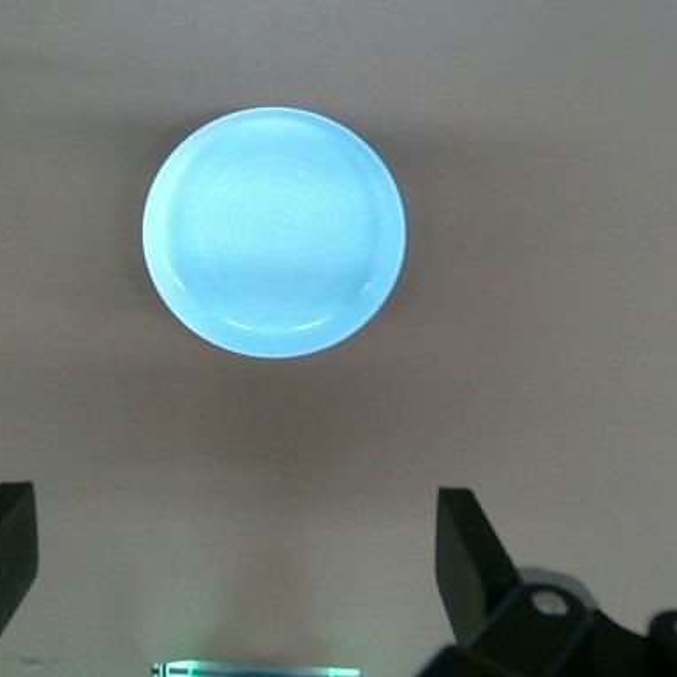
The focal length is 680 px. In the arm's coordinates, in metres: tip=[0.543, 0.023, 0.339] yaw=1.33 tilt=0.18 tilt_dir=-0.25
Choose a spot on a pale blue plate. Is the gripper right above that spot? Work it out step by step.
Pale blue plate: at (274, 217)
Going straight down, the gripper lands at: (268, 198)
Error right in the picture ~ 0.003 m
Error up in the picture ~ -0.014 m
Picture right, in the arm's axes = (cos(yaw), sin(yaw)) = (cos(1.33), sin(1.33)) = (0.238, 0.971)
Picture up, in the arm's axes = (-sin(yaw), cos(yaw)) = (-0.971, 0.238)
Move = error right * picture right + error up * picture up = 0.003 * (0.238, 0.971) + (-0.014) * (-0.971, 0.238) = (0.014, 0.000) m
Target = tip + move = (0.543, 0.023) + (0.014, 0.000) = (0.557, 0.023) m
Distance to move = sqrt(0.014**2 + 0.000**2) = 0.014 m
Lined up (within 0.02 m)? 0.014 < 0.02, so yes
